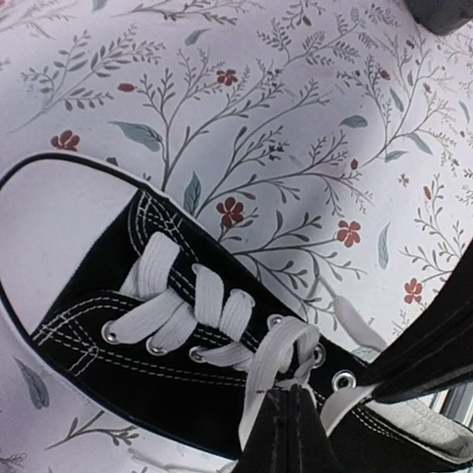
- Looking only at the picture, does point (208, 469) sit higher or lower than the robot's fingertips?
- lower
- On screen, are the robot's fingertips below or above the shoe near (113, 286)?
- below
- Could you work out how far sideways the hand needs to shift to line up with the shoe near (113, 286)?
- left by 0.060 meters
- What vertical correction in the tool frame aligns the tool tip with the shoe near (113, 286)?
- up by 0.025 meters
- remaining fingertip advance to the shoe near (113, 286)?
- 0.024 meters
